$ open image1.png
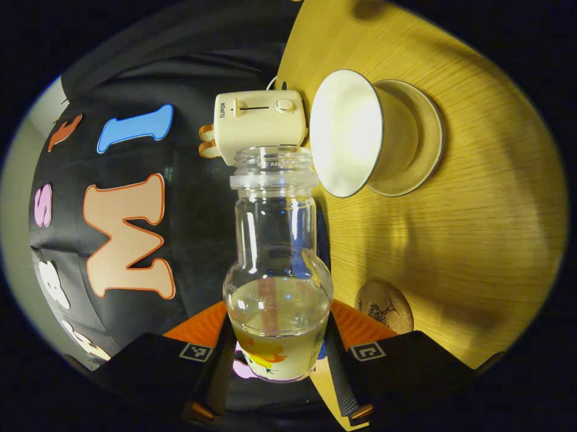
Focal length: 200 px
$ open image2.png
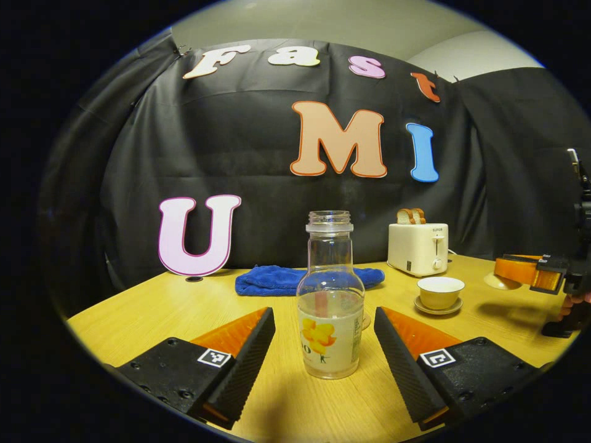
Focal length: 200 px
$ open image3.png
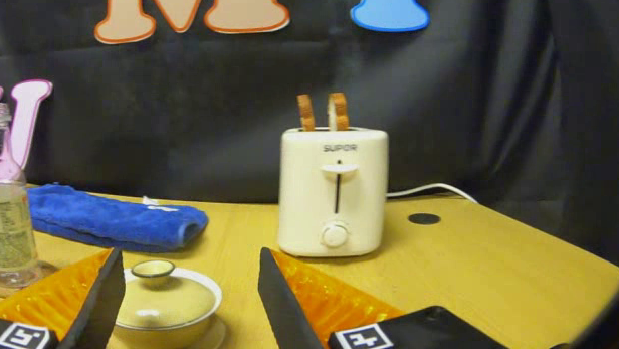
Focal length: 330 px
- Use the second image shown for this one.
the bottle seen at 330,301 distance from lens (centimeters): 12.9
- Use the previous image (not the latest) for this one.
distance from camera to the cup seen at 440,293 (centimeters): 20.3
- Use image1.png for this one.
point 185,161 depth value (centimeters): 45.7
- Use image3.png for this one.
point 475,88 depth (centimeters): 59.7
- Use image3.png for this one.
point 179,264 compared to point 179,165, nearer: point 179,264
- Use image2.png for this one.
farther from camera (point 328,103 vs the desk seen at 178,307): point 328,103
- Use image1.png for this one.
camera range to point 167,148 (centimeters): 43.7
